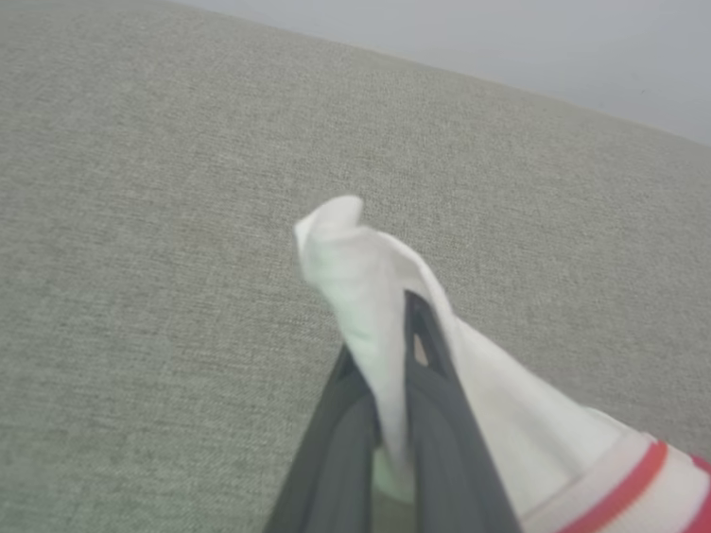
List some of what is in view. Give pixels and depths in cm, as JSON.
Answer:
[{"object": "pale wall", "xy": [658, 25], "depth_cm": 47.7}]

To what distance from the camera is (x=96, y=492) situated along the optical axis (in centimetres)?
12.1

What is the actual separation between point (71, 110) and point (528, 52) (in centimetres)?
47.7

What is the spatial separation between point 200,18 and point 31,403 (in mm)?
297

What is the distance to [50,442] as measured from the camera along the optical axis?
12.7 centimetres

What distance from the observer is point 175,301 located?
0.161m

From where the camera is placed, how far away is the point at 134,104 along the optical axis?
0.769ft

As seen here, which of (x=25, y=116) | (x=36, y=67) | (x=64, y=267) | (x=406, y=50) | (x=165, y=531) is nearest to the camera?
(x=165, y=531)

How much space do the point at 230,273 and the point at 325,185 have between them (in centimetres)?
6.5

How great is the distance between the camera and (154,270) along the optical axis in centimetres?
16.8

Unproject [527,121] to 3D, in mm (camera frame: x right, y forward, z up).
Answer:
(116, 304, 99)

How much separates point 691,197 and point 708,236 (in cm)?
4.2

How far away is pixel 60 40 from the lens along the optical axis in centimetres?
27.1

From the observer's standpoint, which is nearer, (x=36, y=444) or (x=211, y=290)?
(x=36, y=444)

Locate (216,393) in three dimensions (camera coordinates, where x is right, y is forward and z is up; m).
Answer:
(-0.041, 0.142, -0.038)

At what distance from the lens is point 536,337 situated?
175mm

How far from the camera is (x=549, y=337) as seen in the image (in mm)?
175

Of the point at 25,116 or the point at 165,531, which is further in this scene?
the point at 25,116
